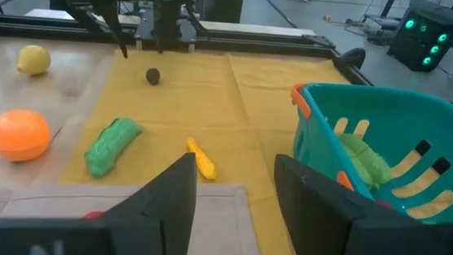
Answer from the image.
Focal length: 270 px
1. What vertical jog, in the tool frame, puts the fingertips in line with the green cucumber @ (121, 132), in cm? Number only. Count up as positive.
-5.6
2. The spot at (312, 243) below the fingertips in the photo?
yes
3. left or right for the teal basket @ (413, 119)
right
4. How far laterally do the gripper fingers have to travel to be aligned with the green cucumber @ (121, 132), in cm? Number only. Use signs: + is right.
-10.9
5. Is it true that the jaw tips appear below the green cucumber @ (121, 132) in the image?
yes
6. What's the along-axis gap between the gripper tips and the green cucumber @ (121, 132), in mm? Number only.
184
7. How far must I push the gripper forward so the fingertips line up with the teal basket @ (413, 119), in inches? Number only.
7.1
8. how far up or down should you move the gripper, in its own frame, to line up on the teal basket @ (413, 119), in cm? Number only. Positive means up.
-3.9
